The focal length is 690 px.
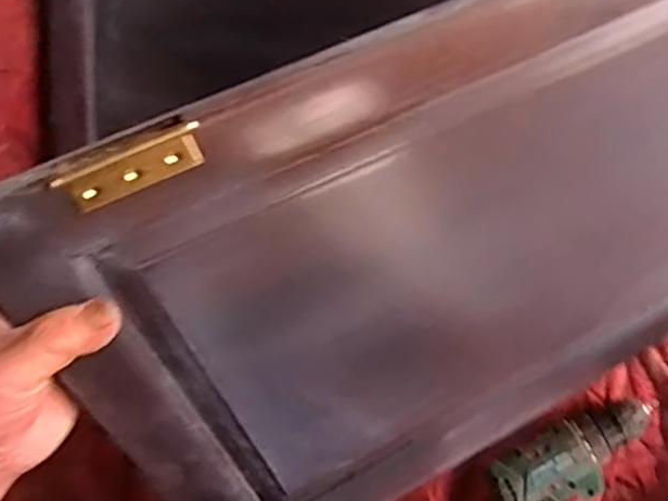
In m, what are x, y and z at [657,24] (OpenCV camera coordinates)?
(0.211, -0.148, 0.409)

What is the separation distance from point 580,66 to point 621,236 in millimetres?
146

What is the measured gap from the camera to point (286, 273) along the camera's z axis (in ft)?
1.388

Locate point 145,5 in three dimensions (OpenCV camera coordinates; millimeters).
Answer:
(-193, -263, 777)

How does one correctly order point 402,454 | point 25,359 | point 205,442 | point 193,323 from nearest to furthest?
1. point 25,359
2. point 193,323
3. point 205,442
4. point 402,454

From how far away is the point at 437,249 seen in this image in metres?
0.449

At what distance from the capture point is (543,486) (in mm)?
597

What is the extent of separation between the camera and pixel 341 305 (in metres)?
0.446

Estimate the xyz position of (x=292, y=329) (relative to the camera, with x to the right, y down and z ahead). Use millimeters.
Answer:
(-21, 47, 442)

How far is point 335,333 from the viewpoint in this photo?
0.455m

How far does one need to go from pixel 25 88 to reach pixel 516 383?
61.4 centimetres

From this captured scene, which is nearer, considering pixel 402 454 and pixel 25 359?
pixel 25 359

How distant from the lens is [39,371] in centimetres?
38.4

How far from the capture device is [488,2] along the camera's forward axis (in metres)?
0.378

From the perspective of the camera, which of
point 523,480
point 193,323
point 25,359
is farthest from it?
point 523,480

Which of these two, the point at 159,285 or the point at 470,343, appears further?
the point at 470,343

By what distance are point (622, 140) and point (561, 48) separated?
91 millimetres

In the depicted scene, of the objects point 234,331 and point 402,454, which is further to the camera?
point 402,454

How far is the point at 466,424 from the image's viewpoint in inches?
20.81

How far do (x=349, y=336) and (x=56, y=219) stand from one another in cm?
18.2

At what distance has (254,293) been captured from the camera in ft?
1.386

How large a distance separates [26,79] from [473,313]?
58.2 centimetres

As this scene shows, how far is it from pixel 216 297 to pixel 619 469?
1.400 feet
